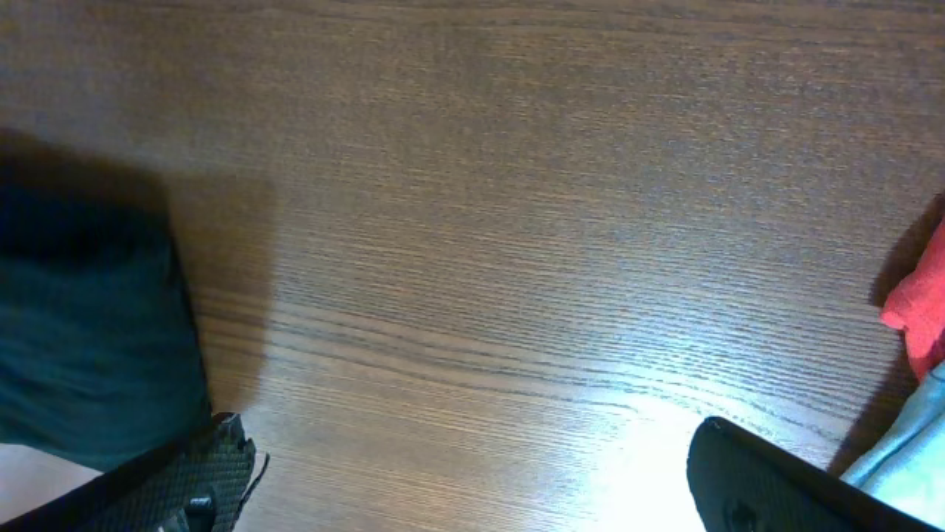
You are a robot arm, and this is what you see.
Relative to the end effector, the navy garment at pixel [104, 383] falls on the left.
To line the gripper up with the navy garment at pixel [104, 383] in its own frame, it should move 17.5 cm to the left and 7.5 cm down.
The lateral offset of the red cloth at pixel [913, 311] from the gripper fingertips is 18.0 cm to the right.
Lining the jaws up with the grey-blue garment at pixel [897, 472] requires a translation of 19.0 cm to the right and 10.0 cm down.
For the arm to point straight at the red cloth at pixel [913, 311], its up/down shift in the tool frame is 2.6 cm down.
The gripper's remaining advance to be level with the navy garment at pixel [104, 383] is 11.0 cm.
